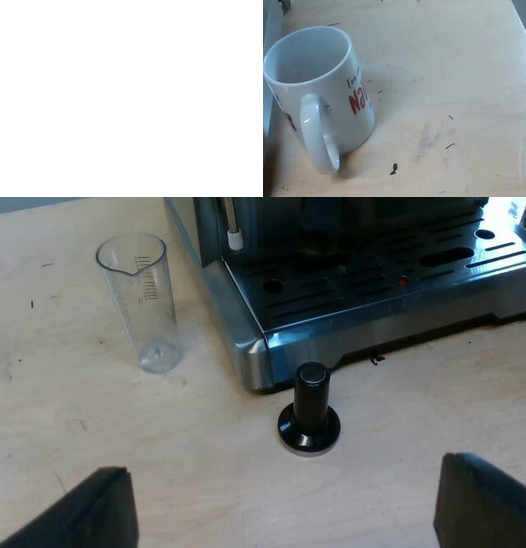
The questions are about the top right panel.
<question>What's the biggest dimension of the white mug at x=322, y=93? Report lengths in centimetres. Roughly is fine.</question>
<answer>12 centimetres</answer>
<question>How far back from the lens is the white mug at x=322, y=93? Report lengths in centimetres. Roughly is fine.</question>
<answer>40 centimetres</answer>
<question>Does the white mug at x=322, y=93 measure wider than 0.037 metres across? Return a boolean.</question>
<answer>true</answer>
